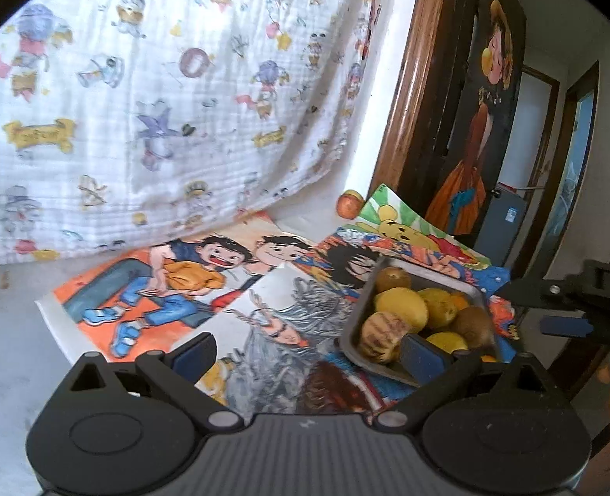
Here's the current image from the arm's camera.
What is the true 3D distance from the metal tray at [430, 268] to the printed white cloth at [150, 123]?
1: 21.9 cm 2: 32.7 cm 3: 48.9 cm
3
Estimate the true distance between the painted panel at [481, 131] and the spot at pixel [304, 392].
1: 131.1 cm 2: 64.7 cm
1
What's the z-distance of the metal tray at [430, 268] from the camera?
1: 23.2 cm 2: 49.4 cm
2
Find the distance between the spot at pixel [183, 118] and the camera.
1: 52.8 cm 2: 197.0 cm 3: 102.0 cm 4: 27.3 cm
4
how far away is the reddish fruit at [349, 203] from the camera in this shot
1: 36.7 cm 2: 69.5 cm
2
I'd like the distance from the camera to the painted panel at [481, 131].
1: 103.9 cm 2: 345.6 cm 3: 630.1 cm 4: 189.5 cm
1
